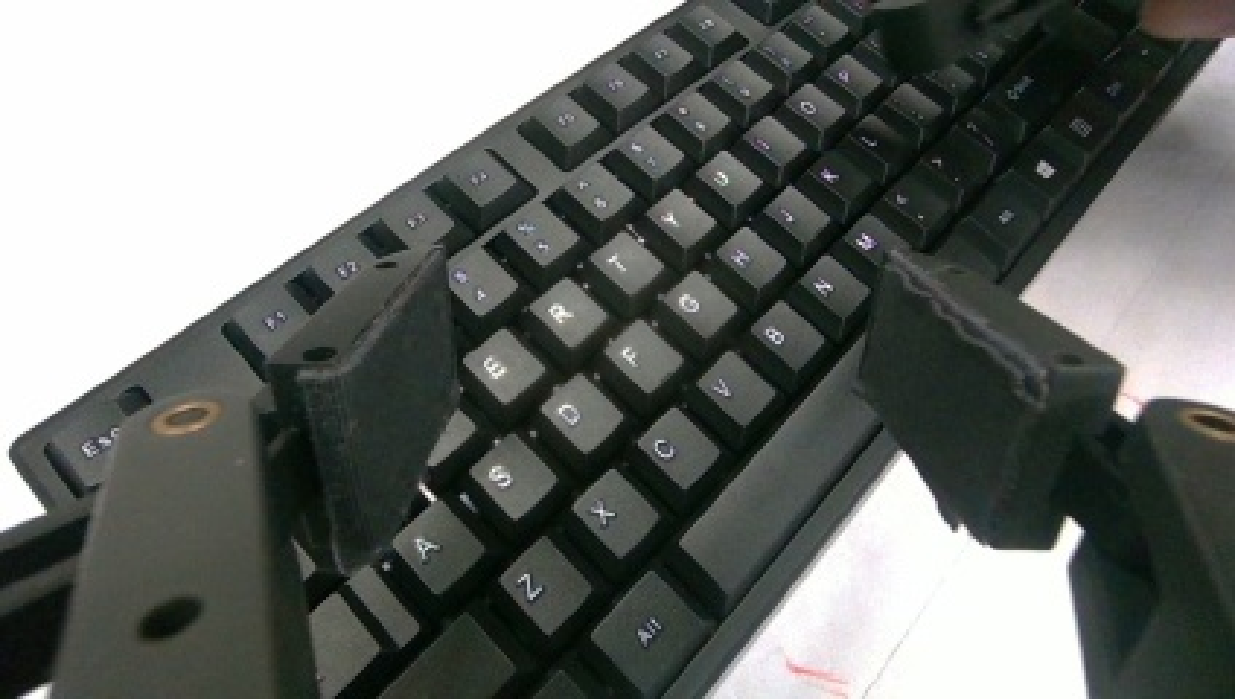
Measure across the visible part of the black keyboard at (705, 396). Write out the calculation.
True size ≈ 13.0 cm
Edges: (518, 112), (812, 557)
Apparent size = sqrt((812 - 518)^2 + (557 - 112)^2) = 533 px
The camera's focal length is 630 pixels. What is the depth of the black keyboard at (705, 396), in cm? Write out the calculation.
Depth = focal length * true size / apparent size = 630 * 13.0 / 533 = 15.4 cm
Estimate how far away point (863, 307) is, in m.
0.152
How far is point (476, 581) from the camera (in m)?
0.119
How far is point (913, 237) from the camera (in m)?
0.162
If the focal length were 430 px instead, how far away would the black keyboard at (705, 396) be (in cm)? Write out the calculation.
Depth = focal length * true size / apparent size = 430 * 13.0 / 533 = 10.5 cm
